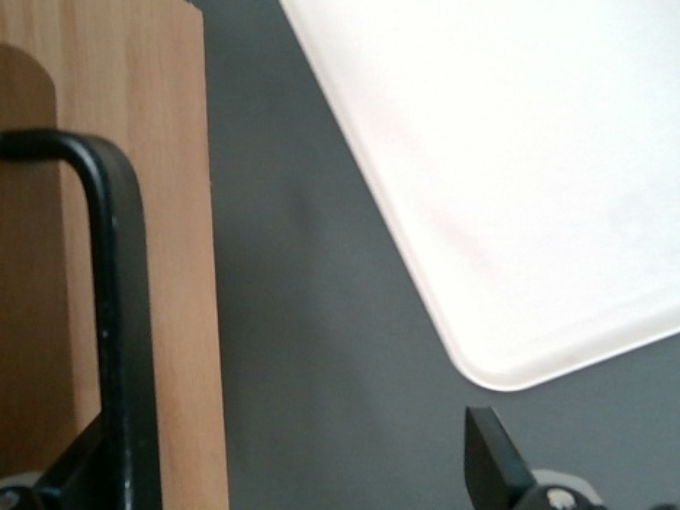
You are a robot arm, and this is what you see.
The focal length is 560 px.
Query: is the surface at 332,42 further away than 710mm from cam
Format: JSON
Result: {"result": false}
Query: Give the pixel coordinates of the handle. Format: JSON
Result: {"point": [127, 313]}
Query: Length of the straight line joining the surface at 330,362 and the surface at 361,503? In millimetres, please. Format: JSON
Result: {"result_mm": 107}
